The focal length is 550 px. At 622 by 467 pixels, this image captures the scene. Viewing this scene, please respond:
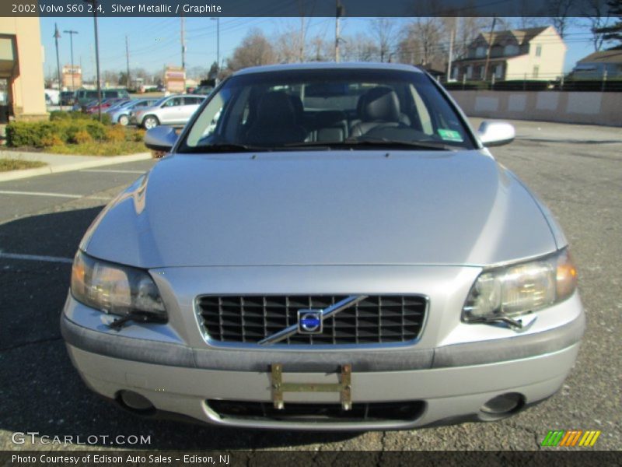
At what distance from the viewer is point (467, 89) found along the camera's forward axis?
44.2 meters

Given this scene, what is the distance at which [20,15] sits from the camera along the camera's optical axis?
17.9 meters

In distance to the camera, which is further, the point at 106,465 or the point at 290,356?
the point at 106,465

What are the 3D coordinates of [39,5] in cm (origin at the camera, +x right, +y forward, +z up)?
(-889, 1805, 747)

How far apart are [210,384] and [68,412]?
1.07m

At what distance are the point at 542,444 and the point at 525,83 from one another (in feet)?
131

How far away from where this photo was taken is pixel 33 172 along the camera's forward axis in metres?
10.0

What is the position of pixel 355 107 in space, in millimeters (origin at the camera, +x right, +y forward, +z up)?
(285, 3514, 805)

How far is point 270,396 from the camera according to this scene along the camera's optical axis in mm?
1883

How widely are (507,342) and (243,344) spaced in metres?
0.90

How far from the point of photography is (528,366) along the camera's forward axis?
191cm

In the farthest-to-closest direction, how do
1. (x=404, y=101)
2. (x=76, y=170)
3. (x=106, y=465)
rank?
(x=76, y=170) > (x=404, y=101) > (x=106, y=465)

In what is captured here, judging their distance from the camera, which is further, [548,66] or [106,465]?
[548,66]

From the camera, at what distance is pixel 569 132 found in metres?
23.2

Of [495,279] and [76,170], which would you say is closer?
[495,279]

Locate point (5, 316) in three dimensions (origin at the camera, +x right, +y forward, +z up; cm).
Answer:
(-201, 362, -54)

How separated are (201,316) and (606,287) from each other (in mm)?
3382

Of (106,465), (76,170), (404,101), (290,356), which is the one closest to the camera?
(290,356)

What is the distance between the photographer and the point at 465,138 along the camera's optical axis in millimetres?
3154

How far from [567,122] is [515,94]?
6.49 metres

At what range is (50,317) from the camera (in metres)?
3.60

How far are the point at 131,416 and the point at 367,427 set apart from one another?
1165 millimetres

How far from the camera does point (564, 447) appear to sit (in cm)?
229
